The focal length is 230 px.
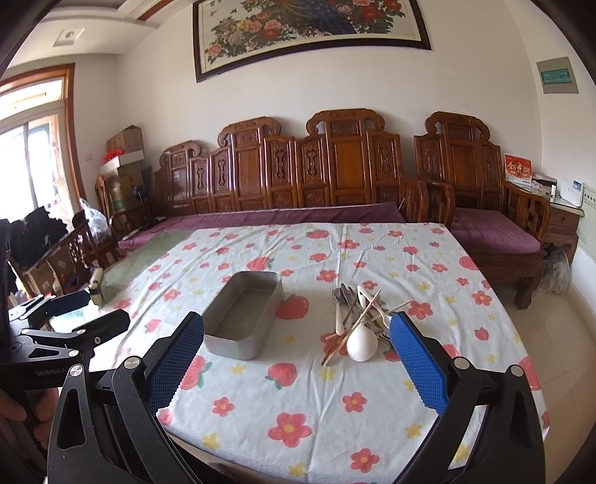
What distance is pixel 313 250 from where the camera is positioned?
2.299 ft

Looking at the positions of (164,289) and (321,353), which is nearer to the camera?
(321,353)

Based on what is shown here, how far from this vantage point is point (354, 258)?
62.9 centimetres

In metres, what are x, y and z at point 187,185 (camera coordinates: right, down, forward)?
(-0.931, -0.563, 1.754)

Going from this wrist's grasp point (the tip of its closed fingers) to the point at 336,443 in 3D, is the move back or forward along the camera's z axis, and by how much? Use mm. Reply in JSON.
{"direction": "forward", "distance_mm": 87}

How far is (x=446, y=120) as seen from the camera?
42.80 inches

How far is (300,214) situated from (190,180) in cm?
105.7

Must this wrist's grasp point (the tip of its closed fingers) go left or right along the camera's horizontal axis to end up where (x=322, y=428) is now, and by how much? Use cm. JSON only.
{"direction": "right", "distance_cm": 3.3}

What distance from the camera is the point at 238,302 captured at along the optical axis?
20.17 inches

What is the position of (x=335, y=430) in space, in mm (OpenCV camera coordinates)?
(51, 239, 233)

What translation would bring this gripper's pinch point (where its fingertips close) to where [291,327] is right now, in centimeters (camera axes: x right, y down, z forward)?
(-1.0, 11.0, 30.0)

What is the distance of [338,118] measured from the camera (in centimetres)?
130.3

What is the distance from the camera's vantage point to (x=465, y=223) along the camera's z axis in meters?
0.917

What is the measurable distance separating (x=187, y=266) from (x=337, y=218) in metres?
0.830

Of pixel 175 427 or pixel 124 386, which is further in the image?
pixel 175 427

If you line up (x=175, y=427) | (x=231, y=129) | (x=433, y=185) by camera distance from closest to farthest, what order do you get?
(x=175, y=427) < (x=433, y=185) < (x=231, y=129)

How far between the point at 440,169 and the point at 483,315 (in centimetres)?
122.1

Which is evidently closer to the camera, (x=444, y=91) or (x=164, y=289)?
(x=164, y=289)

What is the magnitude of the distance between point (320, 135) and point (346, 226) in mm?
866

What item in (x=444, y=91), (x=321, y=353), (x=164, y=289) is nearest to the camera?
(x=321, y=353)

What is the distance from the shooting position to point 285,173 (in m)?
1.508

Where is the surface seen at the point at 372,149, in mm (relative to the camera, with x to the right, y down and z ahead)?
(484, -651, 1311)

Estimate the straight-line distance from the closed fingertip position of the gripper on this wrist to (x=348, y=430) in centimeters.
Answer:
23.6

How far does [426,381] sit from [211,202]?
1859 mm

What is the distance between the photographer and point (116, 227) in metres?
1.477

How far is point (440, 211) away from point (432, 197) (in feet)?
0.322

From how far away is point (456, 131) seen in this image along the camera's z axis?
3.583ft
